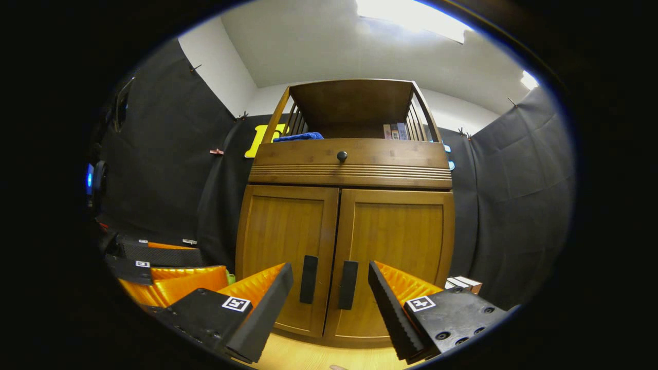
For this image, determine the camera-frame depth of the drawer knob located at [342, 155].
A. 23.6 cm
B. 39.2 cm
B
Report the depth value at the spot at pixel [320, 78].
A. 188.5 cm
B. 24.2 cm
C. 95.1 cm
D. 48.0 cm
A
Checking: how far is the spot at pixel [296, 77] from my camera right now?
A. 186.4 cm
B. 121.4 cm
A
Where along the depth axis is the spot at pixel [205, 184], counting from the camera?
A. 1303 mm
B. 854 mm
B
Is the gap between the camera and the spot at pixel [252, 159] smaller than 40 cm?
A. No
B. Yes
A
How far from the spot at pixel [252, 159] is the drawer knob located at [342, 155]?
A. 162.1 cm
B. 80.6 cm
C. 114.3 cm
B
